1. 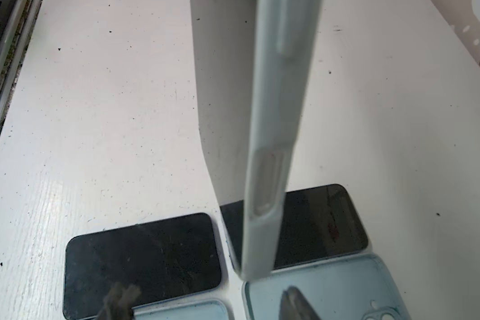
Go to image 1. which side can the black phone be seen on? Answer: left
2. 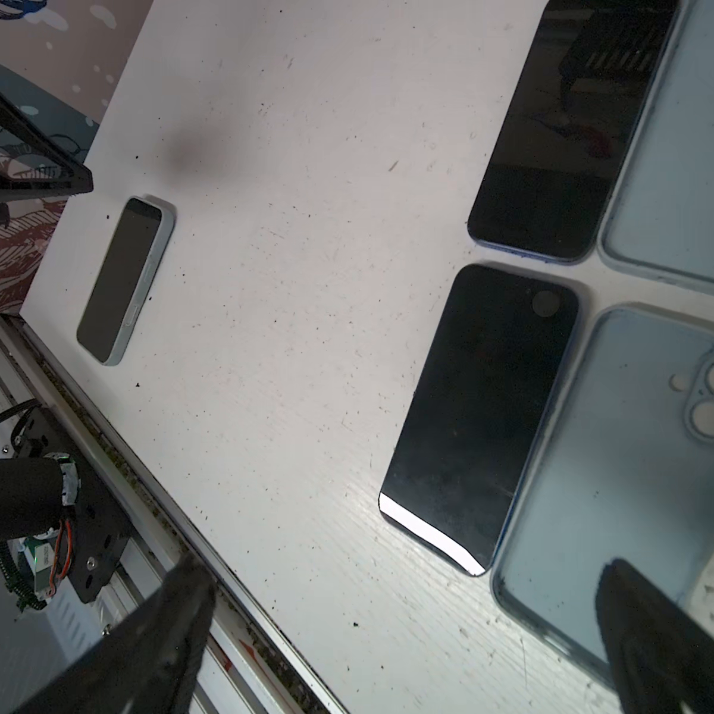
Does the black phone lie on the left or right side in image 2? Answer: right
